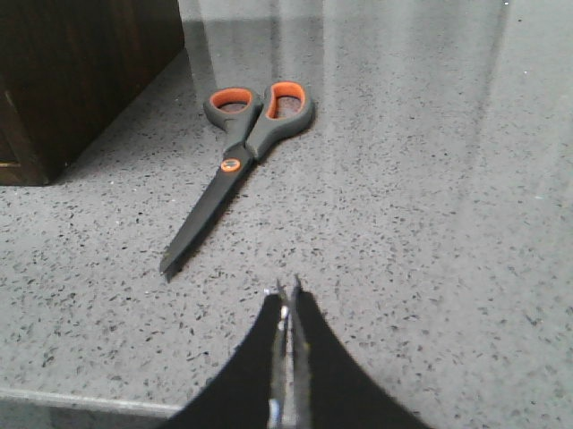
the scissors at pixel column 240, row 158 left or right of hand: left
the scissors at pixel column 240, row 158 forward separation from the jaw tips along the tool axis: 6.3 inches
